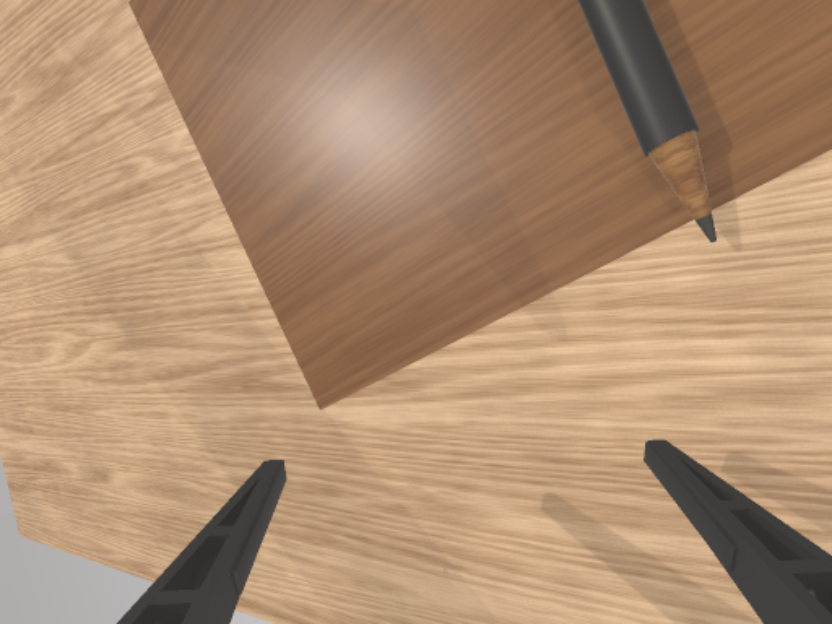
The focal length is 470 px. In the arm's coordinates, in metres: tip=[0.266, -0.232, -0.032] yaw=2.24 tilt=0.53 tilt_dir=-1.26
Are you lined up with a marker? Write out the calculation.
Marker: pixel (652, 98)
Going straight down, the gripper lands at: (516, 404)
Offset right in the picture ≈ 0.048 m
Offset up in the picture ≈ 0.101 m
Picture right, in the arm's axes = (cos(yaw), sin(yaw)) = (cos(2.24), sin(2.24)) = (-0.620, 0.784)
Picture up, in the arm's axes = (-sin(yaw), cos(yaw)) = (-0.784, -0.620)
Move = offset right × picture right + offset up × picture up = 0.048 × (-0.620, 0.784) + 0.101 × (-0.784, -0.620) = (-0.109, -0.025) m
Target = tip + move = (0.266, -0.232) + (-0.109, -0.025) = (0.157, -0.257) m
Distance to move = √((-0.109)² + (-0.025)²) = 0.112 m
Lined up (within 0.02 m)? 0.112 ≥ 0.02, so no
